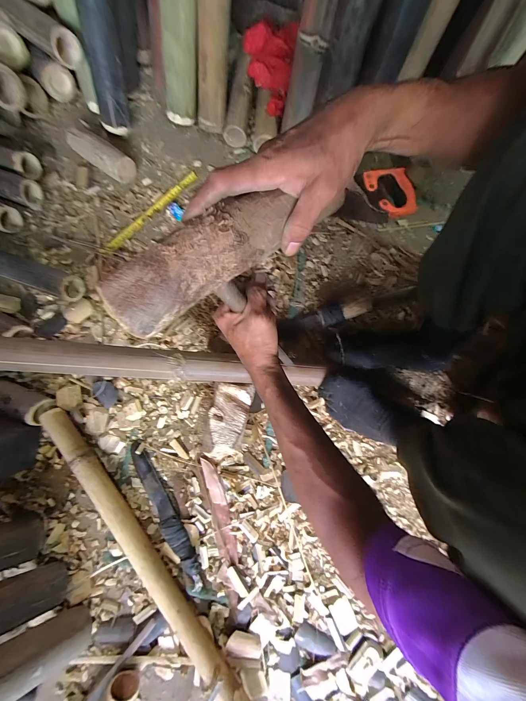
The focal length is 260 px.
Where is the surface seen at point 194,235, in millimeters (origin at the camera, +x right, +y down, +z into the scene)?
(-61, -102, 229)

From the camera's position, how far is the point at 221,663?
0.43 m

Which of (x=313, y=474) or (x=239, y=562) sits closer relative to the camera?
(x=313, y=474)

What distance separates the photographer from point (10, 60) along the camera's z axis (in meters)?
0.57

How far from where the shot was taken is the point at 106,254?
59.6cm

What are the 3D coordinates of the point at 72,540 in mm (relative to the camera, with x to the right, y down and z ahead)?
(-366, 363, 493)

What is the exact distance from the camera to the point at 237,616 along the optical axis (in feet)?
1.52

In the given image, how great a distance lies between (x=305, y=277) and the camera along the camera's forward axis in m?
0.59

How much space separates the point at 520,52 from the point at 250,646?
3.944ft

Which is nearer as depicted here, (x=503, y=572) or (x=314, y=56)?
(x=503, y=572)

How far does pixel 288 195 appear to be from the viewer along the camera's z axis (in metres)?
0.24

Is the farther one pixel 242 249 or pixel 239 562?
pixel 239 562

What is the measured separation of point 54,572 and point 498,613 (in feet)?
2.11

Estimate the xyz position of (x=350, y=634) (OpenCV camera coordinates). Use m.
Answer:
(0.155, 0.507, 0.459)

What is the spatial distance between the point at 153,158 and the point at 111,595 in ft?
3.10

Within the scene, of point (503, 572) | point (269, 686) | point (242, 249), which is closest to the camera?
point (503, 572)

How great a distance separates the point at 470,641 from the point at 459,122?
395 mm

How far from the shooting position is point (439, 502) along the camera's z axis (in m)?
0.17

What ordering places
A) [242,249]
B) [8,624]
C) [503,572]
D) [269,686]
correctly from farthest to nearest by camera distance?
[269,686]
[8,624]
[242,249]
[503,572]

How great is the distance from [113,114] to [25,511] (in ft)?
2.83

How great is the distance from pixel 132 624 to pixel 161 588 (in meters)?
0.12

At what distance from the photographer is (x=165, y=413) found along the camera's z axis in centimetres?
53.6

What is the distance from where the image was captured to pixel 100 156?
57.8cm
